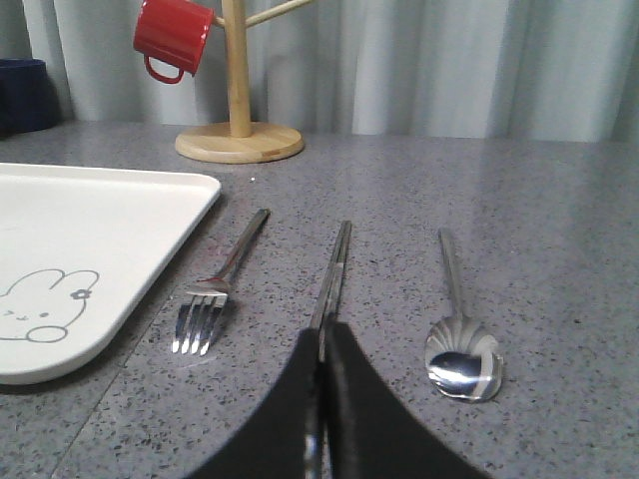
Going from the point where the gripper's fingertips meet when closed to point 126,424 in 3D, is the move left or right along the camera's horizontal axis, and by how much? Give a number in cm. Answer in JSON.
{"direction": "left", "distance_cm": 8.2}

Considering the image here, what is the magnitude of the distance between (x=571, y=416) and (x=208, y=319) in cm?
18.0

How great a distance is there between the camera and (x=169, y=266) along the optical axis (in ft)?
1.06

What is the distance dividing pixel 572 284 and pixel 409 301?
0.11m

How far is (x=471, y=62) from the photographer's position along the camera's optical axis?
606mm

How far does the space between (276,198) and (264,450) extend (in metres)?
0.38

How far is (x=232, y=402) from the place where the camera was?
0.718 feet

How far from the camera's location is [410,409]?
0.22 m

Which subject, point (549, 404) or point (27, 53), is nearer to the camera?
point (549, 404)

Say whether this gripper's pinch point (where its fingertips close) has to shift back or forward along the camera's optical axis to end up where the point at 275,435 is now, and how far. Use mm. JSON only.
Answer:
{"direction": "back", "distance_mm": 45}

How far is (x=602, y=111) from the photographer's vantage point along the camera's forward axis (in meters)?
0.62

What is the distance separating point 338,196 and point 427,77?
0.27 meters

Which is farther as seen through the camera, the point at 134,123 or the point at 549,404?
the point at 134,123

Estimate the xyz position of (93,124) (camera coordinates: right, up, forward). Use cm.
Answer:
(-29.8, 13.9, 66.1)

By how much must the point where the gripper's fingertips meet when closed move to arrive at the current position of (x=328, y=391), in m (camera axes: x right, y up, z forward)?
(-0.001, 0.003, -0.028)

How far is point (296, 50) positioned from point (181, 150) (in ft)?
0.64

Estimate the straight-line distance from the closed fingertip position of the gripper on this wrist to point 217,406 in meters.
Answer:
0.12

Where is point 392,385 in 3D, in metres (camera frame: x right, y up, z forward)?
(0.036, -0.074, 0.231)

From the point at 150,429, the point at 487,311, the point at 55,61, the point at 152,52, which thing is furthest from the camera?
the point at 55,61

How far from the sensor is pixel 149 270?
0.29 m

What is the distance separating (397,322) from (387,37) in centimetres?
42.8

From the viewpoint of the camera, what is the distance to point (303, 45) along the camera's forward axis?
0.61 m

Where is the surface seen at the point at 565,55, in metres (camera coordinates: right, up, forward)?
(0.300, 0.208, 0.598)

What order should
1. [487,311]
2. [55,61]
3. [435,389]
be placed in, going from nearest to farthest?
[435,389], [487,311], [55,61]

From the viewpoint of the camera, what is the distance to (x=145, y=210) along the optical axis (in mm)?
404

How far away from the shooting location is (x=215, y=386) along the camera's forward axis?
0.746 ft

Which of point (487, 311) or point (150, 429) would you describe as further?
point (487, 311)
